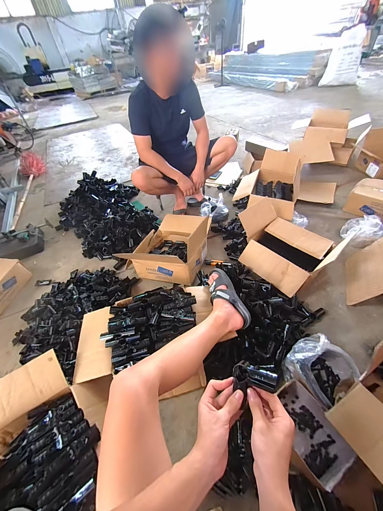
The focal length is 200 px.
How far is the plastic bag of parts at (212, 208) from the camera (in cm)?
140.8
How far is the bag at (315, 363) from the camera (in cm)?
69.0
